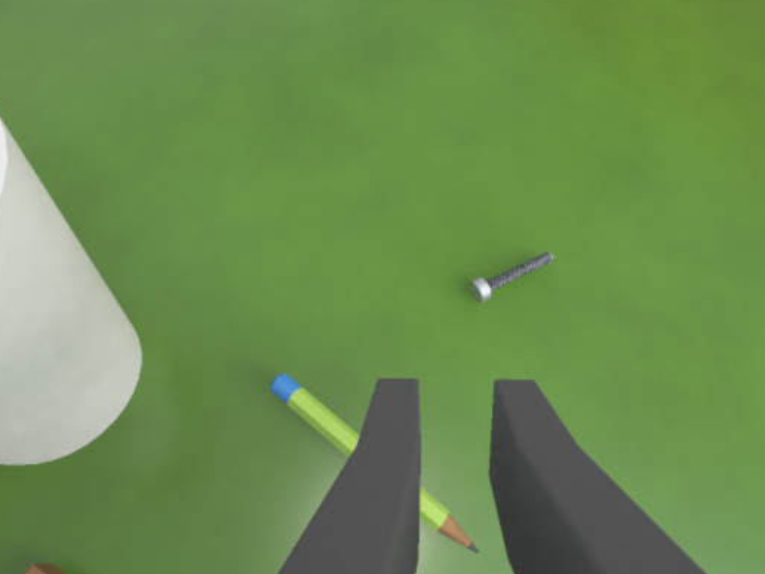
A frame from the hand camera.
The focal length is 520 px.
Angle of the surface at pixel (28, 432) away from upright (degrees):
7 degrees
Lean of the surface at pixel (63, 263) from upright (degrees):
7 degrees
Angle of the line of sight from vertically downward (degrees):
26 degrees
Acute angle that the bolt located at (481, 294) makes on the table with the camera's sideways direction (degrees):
27 degrees
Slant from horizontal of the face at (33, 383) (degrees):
83 degrees
